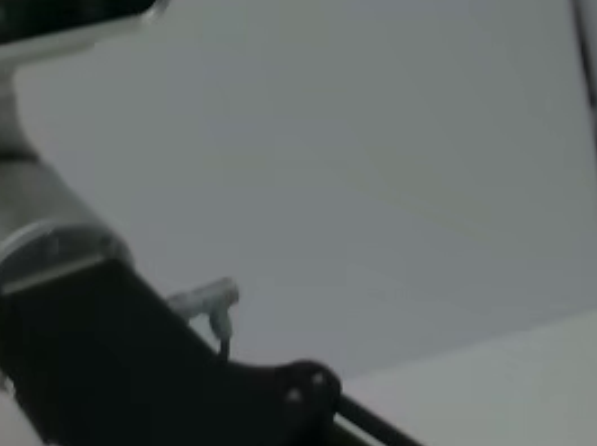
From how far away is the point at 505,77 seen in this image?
94.6cm

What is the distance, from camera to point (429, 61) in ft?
3.048

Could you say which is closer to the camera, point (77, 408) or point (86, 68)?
point (77, 408)

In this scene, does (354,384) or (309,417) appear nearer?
(309,417)

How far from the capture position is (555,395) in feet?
2.750

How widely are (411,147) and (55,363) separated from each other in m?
0.610

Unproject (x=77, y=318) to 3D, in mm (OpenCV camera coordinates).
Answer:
(-57, 25, 358)

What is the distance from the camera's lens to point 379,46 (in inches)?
36.15

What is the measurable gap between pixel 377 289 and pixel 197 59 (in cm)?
20.2

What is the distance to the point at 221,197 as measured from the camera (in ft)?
2.968

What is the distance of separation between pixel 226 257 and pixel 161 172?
73 mm

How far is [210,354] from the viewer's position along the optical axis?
346 millimetres

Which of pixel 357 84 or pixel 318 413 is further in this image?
pixel 357 84

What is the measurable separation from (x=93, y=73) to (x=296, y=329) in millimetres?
220

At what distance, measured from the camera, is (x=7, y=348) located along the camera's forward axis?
0.362 metres

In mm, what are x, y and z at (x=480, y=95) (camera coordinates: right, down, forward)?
(127, -89, 943)

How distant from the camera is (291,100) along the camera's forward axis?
0.907 m

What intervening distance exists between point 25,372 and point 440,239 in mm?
620

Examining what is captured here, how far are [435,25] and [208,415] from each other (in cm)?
63.5

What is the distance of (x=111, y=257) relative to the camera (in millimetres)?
380

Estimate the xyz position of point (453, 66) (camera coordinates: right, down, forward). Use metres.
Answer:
(0.107, -0.108, 0.935)
